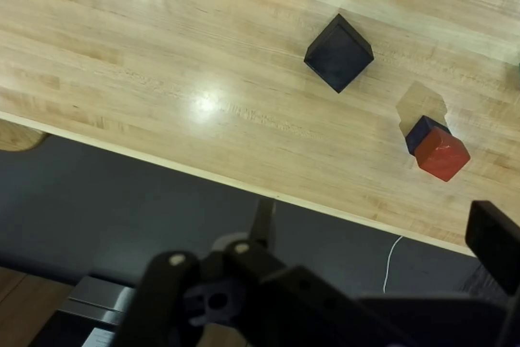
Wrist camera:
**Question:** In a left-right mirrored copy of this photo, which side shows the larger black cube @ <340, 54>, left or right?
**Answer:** Left

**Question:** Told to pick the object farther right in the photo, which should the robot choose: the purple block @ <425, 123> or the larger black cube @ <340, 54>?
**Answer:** The purple block

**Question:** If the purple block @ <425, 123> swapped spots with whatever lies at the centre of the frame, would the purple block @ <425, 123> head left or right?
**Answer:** Left

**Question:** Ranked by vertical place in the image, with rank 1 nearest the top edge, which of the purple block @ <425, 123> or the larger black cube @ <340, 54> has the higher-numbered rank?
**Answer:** The purple block

